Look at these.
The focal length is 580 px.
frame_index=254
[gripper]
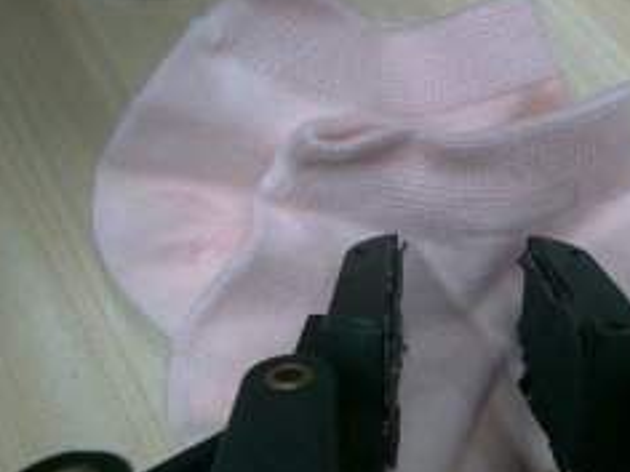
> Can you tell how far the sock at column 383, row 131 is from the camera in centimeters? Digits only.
9.5
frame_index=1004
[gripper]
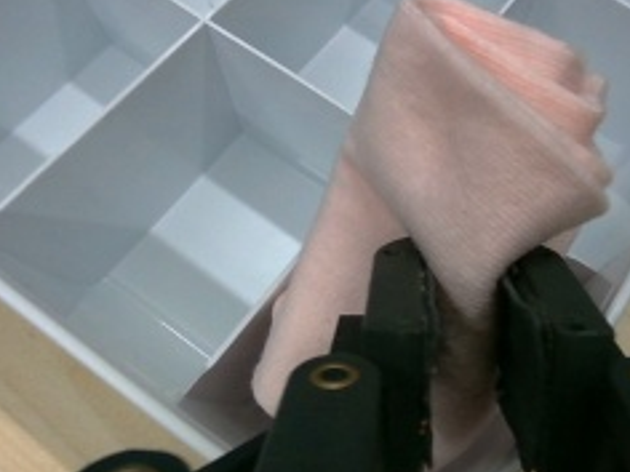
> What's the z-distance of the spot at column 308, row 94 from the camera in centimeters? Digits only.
15.5
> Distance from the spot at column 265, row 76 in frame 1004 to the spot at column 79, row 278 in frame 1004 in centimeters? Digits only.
8.3
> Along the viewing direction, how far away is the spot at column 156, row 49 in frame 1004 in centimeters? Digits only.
20.2
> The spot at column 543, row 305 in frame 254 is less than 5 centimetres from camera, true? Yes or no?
No.
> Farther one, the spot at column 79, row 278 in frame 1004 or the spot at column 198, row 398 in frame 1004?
spot at column 79, row 278 in frame 1004
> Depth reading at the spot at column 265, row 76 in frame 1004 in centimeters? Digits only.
16.3
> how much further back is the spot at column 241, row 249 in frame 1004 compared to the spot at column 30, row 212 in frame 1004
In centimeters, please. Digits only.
4.1
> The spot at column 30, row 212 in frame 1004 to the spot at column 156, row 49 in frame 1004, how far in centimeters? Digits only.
7.5
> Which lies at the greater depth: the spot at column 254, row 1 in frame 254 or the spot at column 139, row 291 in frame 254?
spot at column 139, row 291 in frame 254
